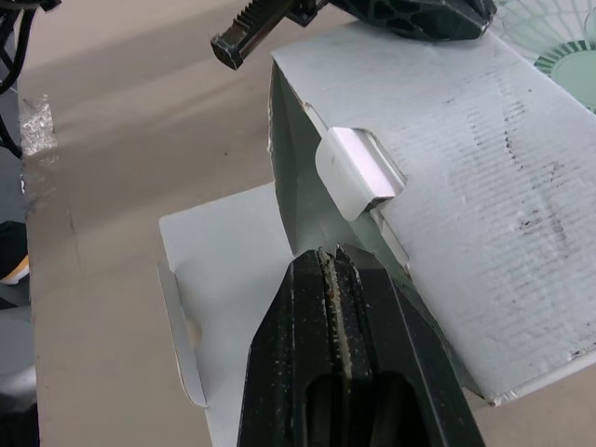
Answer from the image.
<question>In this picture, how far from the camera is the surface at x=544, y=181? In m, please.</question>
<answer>around 0.103 m</answer>
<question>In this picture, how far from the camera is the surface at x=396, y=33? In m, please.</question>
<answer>around 0.142 m</answer>
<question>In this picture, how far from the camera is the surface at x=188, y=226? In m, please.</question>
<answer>around 0.219 m</answer>
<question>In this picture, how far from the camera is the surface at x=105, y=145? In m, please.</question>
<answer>around 0.261 m</answer>
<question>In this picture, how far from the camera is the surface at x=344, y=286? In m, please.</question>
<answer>around 0.078 m</answer>
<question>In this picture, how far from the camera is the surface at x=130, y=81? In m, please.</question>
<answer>around 0.288 m</answer>
